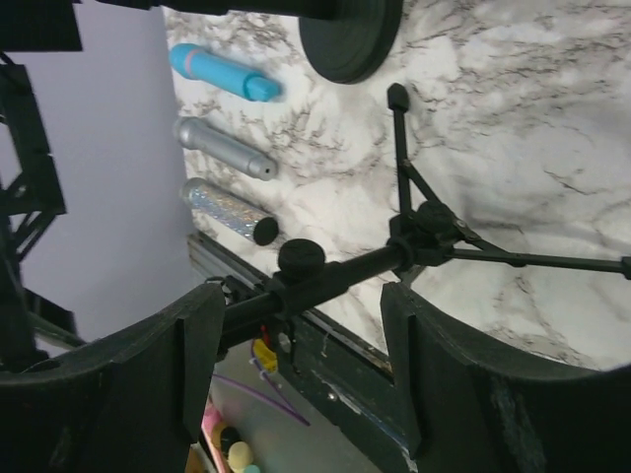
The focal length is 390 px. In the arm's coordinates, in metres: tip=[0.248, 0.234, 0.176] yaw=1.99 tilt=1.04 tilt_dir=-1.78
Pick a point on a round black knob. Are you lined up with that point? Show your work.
Round black knob: at (301, 256)
Going straight down, the gripper lands at: (518, 216)
Offset right in the picture ≈ -0.024 m
Offset up in the picture ≈ 0.002 m
Picture right, in the arm's axes = (cos(yaw), sin(yaw)) = (cos(1.99), sin(1.99)) = (-0.407, 0.913)
Picture up, in the arm's axes = (-sin(yaw), cos(yaw)) = (-0.913, -0.407)
Move = offset right · picture right + offset up · picture up = -0.024 · (-0.407, 0.913) + 0.002 · (-0.913, -0.407) = (0.008, -0.023) m
Goal = tip + move = (0.248, 0.234) + (0.008, -0.023) = (0.256, 0.211) m
Length of the move = √(0.008² + (-0.023)²) = 0.024 m
Lined up (within 0.02 m)? 0.024 ≥ 0.02, so no
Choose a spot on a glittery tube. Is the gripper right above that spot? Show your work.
Glittery tube: at (229, 209)
Going straight down, the gripper lands at: (518, 216)
Offset right in the picture ≈ -0.361 m
Offset up in the picture ≈ -0.065 m
Picture right, in the arm's axes = (cos(yaw), sin(yaw)) = (cos(1.99), sin(1.99)) = (-0.407, 0.913)
Picture up, in the arm's axes = (-sin(yaw), cos(yaw)) = (-0.913, -0.407)
Move = offset right · picture right + offset up · picture up = -0.361 · (-0.407, 0.913) + (-0.065) · (-0.913, -0.407) = (0.206, -0.303) m
Goal = tip + move = (0.248, 0.234) + (0.206, -0.303) = (0.454, -0.069) m
Length of the move = √(0.206² + (-0.303)²) = 0.366 m
Lined up (within 0.02 m)? 0.366 ≥ 0.02, so no
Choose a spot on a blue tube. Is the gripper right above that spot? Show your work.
Blue tube: at (195, 64)
Going straight down, the gripper lands at: (518, 216)
Offset right in the picture ≈ -0.406 m
Offset up in the picture ≈ 0.116 m
Picture right, in the arm's axes = (cos(yaw), sin(yaw)) = (cos(1.99), sin(1.99)) = (-0.407, 0.913)
Picture up, in the arm's axes = (-sin(yaw), cos(yaw)) = (-0.913, -0.407)
Move = offset right · picture right + offset up · picture up = -0.406 · (-0.407, 0.913) + 0.116 · (-0.913, -0.407) = (0.059, -0.418) m
Goal = tip + move = (0.248, 0.234) + (0.059, -0.418) = (0.307, -0.184) m
Length of the move = √(0.059² + (-0.418)²) = 0.422 m
Lined up (within 0.02 m)? 0.422 ≥ 0.02, so no
